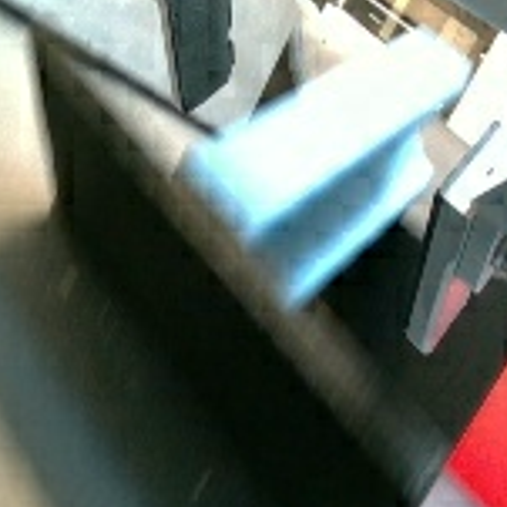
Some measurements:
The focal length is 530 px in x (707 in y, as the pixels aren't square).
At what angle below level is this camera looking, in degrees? 12
